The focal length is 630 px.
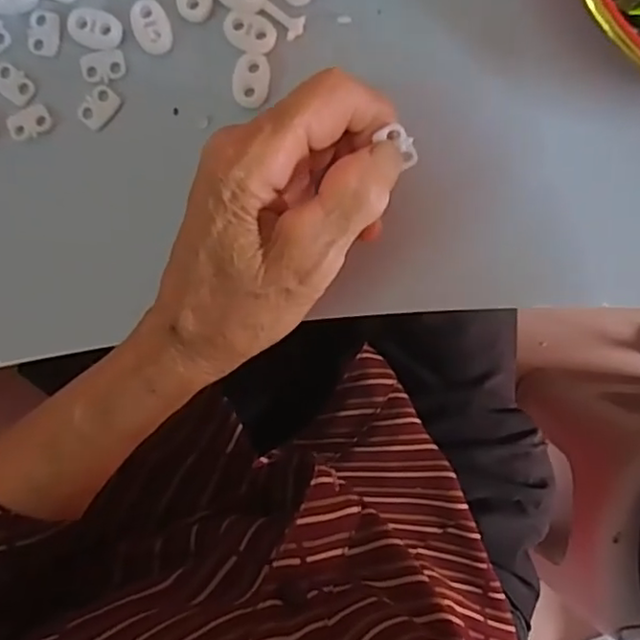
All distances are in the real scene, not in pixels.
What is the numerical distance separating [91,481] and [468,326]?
264mm

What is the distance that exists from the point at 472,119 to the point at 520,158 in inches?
1.07

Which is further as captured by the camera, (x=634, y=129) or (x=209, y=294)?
(x=634, y=129)

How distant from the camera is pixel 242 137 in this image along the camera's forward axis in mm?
211

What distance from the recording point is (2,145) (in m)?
0.277

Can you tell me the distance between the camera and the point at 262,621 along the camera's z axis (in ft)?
0.827

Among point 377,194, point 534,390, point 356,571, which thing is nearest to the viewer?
point 377,194

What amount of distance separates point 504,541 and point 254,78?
0.312 metres

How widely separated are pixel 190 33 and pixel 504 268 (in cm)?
17.2

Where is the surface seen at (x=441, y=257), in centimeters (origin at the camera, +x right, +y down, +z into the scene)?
(5.7, -2.8, 28.6)

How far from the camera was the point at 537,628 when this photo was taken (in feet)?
3.329

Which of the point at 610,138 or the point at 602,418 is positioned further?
the point at 602,418

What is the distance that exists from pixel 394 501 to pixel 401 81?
24.9cm

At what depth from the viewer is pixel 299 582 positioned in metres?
0.286

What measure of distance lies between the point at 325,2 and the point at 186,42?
6.2 cm

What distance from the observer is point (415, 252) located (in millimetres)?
285

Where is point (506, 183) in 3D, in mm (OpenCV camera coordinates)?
(84, -60, 278)

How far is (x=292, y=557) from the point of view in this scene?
0.291 meters

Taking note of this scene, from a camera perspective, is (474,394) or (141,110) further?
(474,394)

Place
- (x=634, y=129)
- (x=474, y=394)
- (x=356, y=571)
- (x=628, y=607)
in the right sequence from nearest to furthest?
(x=634, y=129)
(x=356, y=571)
(x=474, y=394)
(x=628, y=607)

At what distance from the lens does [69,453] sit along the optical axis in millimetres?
254

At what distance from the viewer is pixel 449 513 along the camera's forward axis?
1.279 ft

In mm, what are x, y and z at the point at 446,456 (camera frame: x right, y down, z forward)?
(84, 90, 401)
